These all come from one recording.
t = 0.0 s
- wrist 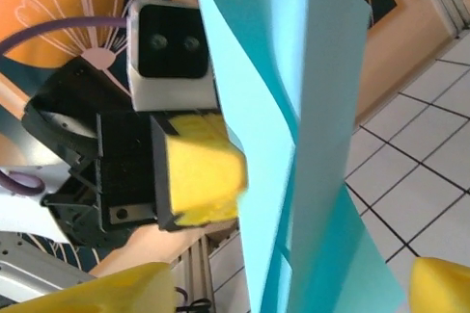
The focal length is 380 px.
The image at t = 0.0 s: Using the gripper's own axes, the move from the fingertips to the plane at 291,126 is 0.00 m right, 0.02 m up and 0.04 m forward.
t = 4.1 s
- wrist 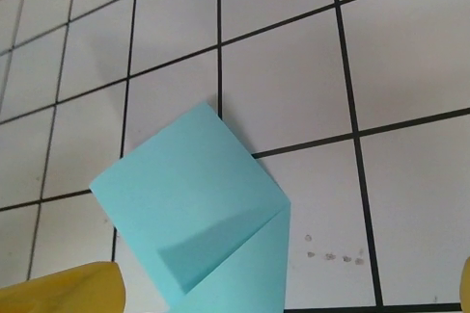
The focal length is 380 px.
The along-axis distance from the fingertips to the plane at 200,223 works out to 0.13 m.
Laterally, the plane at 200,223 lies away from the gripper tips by 0.05 m left.
